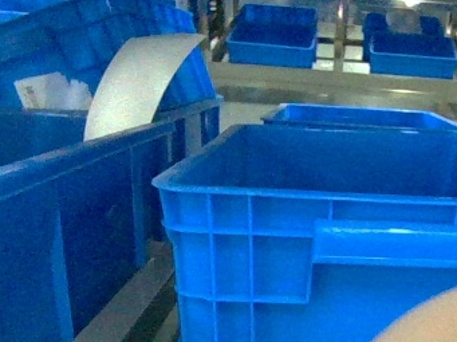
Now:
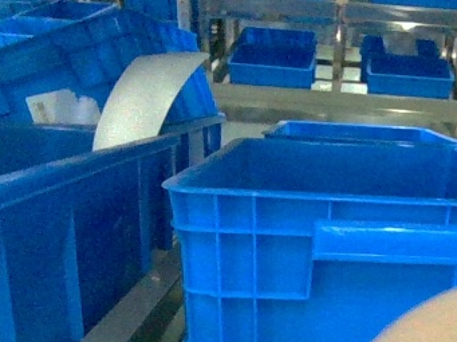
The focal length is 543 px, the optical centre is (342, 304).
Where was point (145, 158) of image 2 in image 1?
[138, 148]
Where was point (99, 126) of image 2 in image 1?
[90, 113]
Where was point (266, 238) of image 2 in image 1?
[263, 239]
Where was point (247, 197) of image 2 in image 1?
[242, 197]
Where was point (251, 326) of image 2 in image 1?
[247, 331]
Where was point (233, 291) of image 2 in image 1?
[229, 295]
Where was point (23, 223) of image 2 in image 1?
[4, 223]
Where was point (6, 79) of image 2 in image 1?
out of view
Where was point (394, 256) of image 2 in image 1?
[399, 259]
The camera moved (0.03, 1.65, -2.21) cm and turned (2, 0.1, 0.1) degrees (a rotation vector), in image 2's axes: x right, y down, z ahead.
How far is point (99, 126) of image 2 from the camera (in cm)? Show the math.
Same point in image 1: (90, 113)
Lens distortion: small
With the camera's turn undone = (90, 113) rotated by (-2, -0.1, -0.1) degrees = (91, 134)
Disparity in x = 91 - 99 = -8 px, too small to triangulate
Estimated depth: about 69.1 cm
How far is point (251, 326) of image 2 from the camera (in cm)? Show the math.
Same point in image 1: (247, 331)
Lens distortion: small
With the camera's turn undone = (247, 331) rotated by (-2, -0.1, -0.1) degrees = (246, 350)
Disparity in y = 350 - 326 = 24 px
Pixels from centre = 350 - 304 = 46 px
Depth = (focal length * move down - pixels from centre * move ahead) / disparity = (543 * 1.65 - 46 * (-2.21)) / 24 = (895.95 - (-101.66)) / 24 = 997.61 / 24 = 41.6 cm
